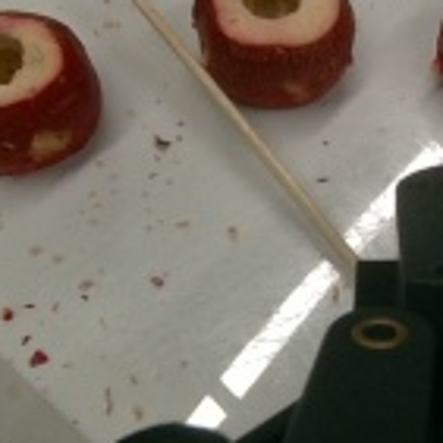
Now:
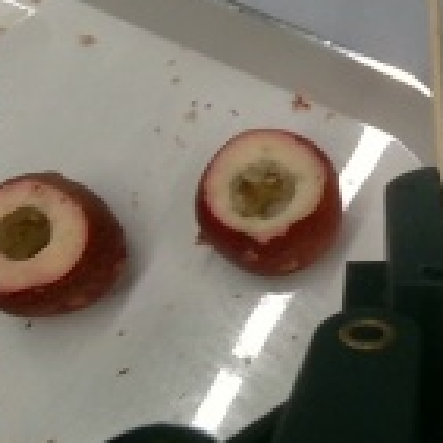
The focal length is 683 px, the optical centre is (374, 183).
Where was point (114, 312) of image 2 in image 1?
[321, 121]
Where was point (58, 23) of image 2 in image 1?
out of view
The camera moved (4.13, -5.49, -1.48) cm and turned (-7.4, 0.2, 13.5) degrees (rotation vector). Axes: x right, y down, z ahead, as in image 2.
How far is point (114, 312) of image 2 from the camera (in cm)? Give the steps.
In image 1: (321, 121)
Lens distortion: small
Corrected for the turn = (321, 121) rotated by (7.4, -0.2, -13.5) degrees = (294, 46)
Shift in y = 46 - 312 = -266 px
Pixels from centre = 46 - 183 = -137 px
Depth = (focal length × move down - pixels from centre × move ahead) / shift = (683 × (-5.49) - (-137) × (-1.48)) / (-266) = (-3749.67 - 202.76) / (-266) = -3952.43 / (-266) = 14.9 cm
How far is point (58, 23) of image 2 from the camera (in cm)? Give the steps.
In image 1: out of view, so can't triangulate
Estimated depth ≈ 17.6 cm
